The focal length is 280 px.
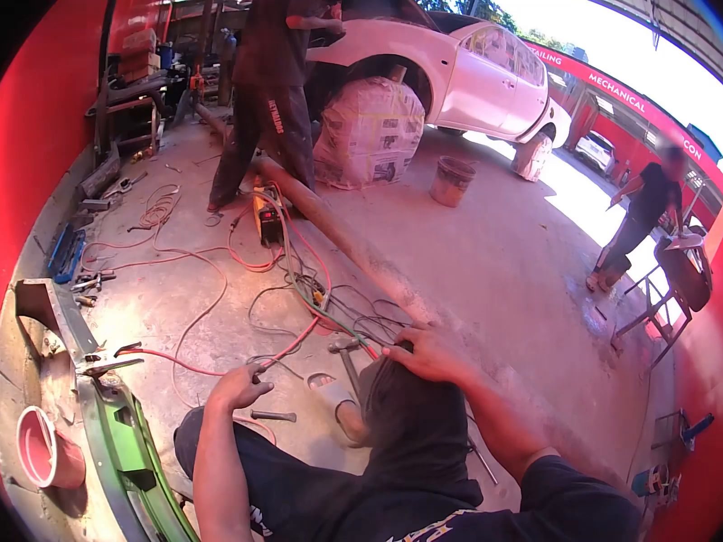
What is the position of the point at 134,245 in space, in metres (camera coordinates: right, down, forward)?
(-1.227, -0.151, 1.116)

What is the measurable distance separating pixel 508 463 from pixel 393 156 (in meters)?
1.932

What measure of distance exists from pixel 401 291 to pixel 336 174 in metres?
1.145

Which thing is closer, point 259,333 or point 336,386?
point 336,386

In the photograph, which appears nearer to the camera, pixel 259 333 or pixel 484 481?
pixel 484 481

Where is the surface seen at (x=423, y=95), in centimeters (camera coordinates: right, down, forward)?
(45.1, -134.0, 175.2)

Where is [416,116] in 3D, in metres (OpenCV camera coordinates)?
(0.383, -1.105, 1.719)

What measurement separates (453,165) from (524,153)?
1.924 m

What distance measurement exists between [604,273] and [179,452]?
290.4 cm

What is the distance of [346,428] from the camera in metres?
0.711

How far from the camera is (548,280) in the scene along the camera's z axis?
1627mm

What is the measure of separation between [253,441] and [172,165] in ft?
7.350

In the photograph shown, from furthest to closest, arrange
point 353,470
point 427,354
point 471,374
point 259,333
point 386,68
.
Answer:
point 386,68, point 259,333, point 353,470, point 427,354, point 471,374

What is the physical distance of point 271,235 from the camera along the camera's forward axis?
1.264 metres

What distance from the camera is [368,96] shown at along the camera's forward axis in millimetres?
1410

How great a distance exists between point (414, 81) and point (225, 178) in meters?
1.532

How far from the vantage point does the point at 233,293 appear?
1.090 metres

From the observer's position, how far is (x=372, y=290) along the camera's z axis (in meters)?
1.271

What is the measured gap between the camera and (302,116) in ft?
3.848

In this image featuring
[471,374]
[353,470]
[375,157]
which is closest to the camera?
[471,374]

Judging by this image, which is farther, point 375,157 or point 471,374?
point 375,157

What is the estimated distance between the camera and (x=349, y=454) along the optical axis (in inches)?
27.88

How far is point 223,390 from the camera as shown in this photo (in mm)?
394
